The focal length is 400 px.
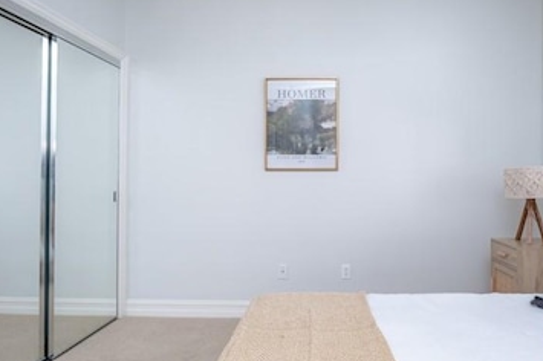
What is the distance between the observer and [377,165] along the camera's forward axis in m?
3.29

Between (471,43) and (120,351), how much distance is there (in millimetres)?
3527

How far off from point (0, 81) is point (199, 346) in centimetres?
200

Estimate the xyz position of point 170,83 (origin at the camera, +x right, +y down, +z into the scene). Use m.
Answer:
(-0.81, -0.82, 3.54)

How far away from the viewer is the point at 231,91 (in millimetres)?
3459

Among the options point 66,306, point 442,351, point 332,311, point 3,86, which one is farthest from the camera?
point 66,306

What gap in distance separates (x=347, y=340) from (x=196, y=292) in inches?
87.0

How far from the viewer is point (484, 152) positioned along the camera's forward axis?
10.3ft

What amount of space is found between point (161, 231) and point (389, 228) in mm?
1903

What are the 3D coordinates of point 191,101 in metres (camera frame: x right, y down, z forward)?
(-0.63, -0.66, 3.51)

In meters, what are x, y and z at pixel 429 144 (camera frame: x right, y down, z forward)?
(1.34, -0.30, 3.22)

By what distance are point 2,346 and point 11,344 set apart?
0.06 metres

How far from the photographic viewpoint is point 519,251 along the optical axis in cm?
243

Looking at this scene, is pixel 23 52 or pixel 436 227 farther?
pixel 436 227

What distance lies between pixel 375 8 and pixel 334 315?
260 cm

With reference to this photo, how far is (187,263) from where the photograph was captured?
352 centimetres

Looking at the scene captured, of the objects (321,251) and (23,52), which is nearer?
(23,52)

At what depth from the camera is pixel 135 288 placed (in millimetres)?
3584

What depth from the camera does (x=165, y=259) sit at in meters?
3.55

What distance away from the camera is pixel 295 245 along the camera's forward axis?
3399 millimetres

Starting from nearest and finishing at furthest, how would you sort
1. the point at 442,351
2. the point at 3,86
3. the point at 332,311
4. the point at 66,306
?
the point at 442,351 < the point at 332,311 < the point at 3,86 < the point at 66,306

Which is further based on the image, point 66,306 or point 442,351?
point 66,306

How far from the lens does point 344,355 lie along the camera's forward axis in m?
1.37
